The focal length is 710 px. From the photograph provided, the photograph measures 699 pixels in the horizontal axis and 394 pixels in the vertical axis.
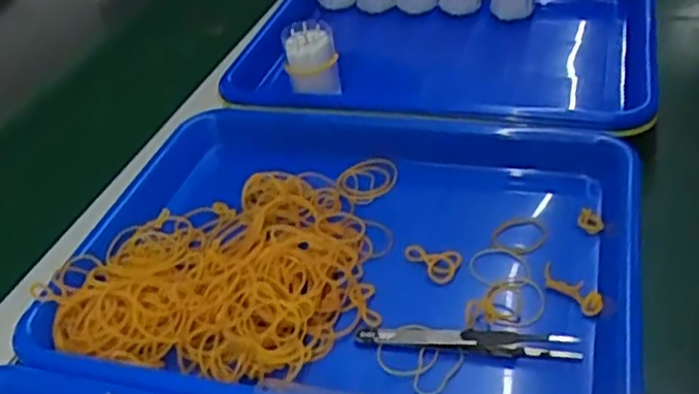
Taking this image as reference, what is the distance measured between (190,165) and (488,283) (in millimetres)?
245

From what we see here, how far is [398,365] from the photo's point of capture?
377 millimetres

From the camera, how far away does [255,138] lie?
21.35 inches

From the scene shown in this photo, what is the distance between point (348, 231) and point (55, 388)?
7.48 inches

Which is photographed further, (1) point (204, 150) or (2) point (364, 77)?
(2) point (364, 77)

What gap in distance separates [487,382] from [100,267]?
9.50 inches

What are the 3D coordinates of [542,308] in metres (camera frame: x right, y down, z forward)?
(0.107, 0.062, 0.395)

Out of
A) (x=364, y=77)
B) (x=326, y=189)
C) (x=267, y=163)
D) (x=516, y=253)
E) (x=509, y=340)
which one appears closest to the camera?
(x=509, y=340)

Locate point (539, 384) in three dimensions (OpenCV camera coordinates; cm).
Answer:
(9.7, 9.6, 36.4)

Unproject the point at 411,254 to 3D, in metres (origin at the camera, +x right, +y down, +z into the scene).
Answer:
(0.038, 0.035, 0.435)

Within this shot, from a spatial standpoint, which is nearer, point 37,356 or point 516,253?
point 37,356

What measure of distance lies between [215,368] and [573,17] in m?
0.472

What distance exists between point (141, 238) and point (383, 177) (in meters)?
0.168

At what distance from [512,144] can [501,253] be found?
9.3 cm

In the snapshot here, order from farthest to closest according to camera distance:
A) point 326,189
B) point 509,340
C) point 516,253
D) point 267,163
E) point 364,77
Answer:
point 364,77
point 267,163
point 326,189
point 516,253
point 509,340

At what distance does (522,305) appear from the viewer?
0.401 meters

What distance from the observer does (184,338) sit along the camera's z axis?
0.395 m

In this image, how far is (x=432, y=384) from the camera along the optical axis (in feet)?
1.205

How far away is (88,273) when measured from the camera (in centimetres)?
43.1

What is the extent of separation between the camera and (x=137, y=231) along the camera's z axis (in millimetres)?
474

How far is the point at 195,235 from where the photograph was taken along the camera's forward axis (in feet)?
1.543

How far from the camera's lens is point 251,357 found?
381mm

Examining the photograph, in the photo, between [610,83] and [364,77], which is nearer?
[610,83]
